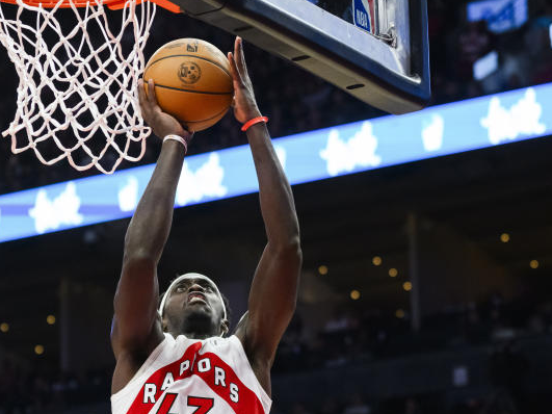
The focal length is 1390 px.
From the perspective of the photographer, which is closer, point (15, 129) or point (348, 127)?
point (15, 129)

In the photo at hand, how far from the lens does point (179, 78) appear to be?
397cm

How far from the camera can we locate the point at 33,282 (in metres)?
24.2

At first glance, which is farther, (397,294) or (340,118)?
(397,294)

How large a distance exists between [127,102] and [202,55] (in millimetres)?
1515

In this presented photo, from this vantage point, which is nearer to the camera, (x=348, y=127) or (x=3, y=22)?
(x=3, y=22)

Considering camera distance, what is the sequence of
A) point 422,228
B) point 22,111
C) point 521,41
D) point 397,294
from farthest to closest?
point 397,294, point 422,228, point 521,41, point 22,111

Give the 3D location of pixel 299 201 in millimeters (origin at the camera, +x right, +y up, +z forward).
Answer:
(341, 81, 19820)

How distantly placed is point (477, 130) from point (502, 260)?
7677 millimetres

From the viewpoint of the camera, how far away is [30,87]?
5327 mm

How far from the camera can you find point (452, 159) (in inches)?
728

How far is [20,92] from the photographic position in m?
5.32

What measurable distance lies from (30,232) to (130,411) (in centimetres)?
1532

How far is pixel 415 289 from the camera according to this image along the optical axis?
71.6 feet

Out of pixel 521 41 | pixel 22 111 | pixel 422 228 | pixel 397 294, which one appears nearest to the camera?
pixel 22 111

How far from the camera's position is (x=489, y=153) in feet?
59.2

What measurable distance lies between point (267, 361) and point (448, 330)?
52.4 feet

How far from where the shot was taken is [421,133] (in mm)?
16997

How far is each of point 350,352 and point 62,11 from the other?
13293 mm

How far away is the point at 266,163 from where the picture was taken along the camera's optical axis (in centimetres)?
380

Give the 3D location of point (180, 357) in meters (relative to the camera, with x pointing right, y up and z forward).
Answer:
(-0.25, -0.39, 3.65)

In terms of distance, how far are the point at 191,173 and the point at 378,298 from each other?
9122mm

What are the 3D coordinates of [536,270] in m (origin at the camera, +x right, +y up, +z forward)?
(4.62, -1.13, 24.45)
